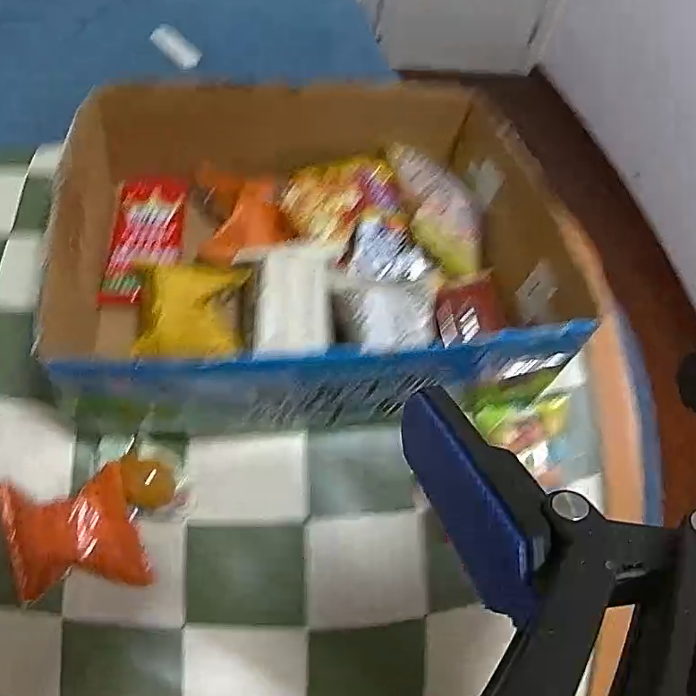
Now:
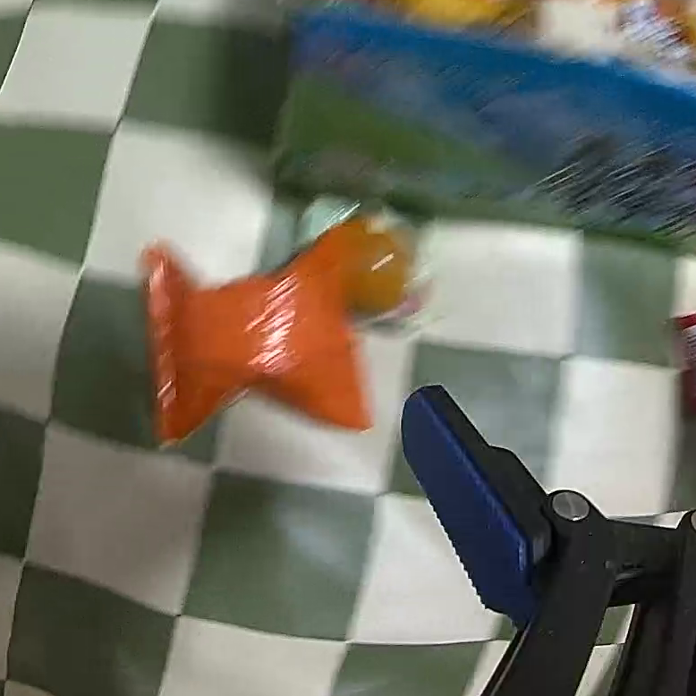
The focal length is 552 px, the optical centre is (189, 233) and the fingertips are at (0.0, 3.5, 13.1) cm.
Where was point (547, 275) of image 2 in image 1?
[283, 465]
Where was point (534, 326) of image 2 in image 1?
[276, 502]
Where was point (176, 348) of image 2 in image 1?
[22, 543]
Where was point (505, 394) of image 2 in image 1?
[256, 552]
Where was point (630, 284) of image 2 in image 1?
[360, 455]
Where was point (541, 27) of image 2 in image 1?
[260, 288]
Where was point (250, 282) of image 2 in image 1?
[66, 500]
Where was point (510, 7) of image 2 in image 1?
[240, 271]
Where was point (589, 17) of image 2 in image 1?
[315, 257]
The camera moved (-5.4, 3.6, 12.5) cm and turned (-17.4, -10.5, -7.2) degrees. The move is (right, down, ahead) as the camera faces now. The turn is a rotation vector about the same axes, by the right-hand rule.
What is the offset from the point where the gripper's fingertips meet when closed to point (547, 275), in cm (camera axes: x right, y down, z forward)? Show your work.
In image 1: (283, 465)
Lens distortion: too large to triangulate
Depth ≈ 20.7 cm
Right of the camera ≈ 15.9 cm
Down from the camera ≈ 1.8 cm
From the fingertips = (right, down, depth) - fingertips = (15.9, 1.8, 20.7) - (0.0, 3.5, 13.1) = (15.9, -1.7, 7.6) cm
Between the fingers? no
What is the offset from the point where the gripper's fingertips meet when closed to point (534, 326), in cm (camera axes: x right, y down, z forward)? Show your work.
In image 1: (276, 502)
Lens distortion: too large to triangulate
Depth ≈ 20.2 cm
Right of the camera ≈ 14.9 cm
Down from the camera ≈ 4.0 cm
From the fingertips = (right, down, depth) - fingertips = (14.9, 4.0, 20.2) - (0.0, 3.5, 13.1) = (14.9, 0.5, 7.1) cm
Between the fingers? no
